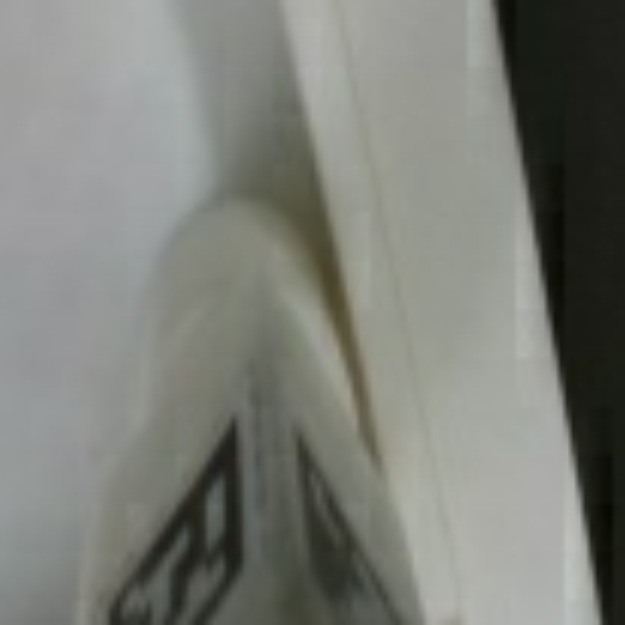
est. distance the point at (33, 567) to the point at (9, 39) (millimeters)	51
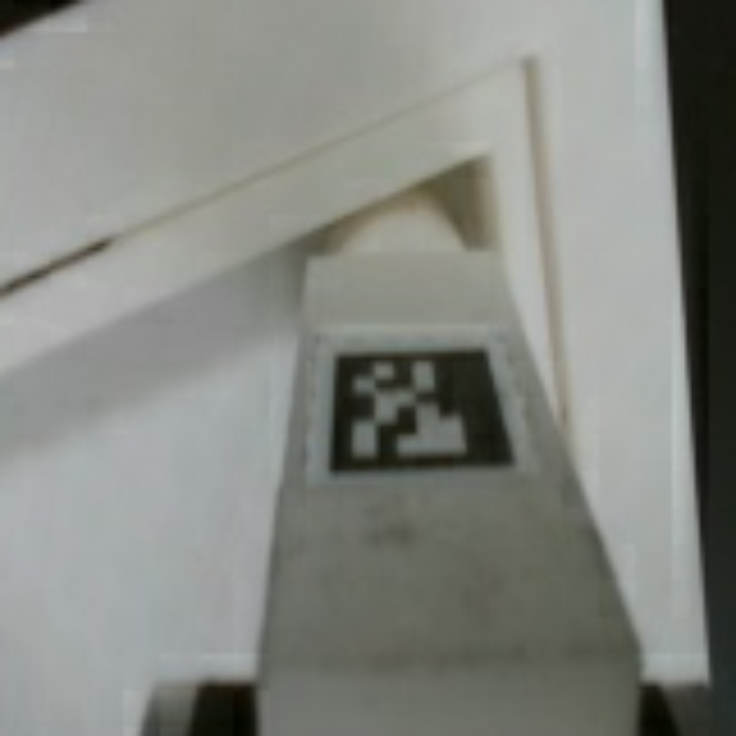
est. distance the point at (66, 171) to the point at (176, 180) (millimeters)	17
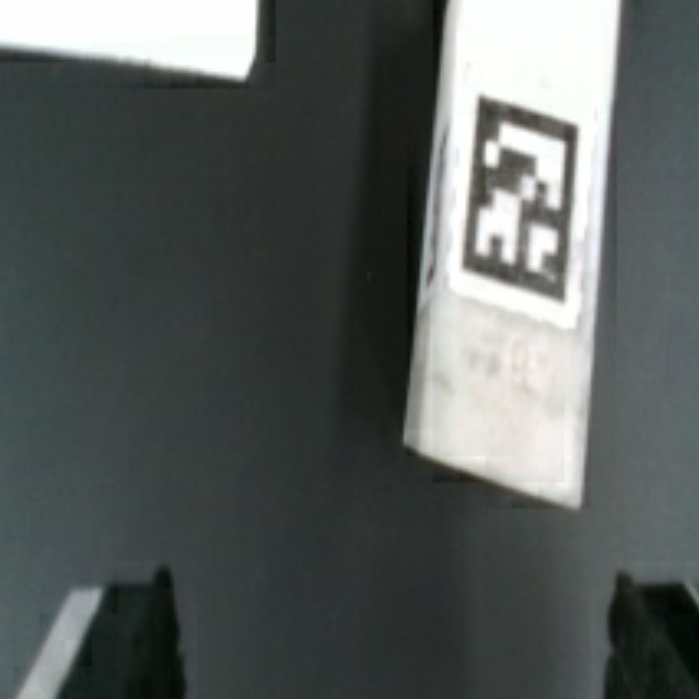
est. distance the point at (277, 405) to the point at (582, 185) (millimeters)	73
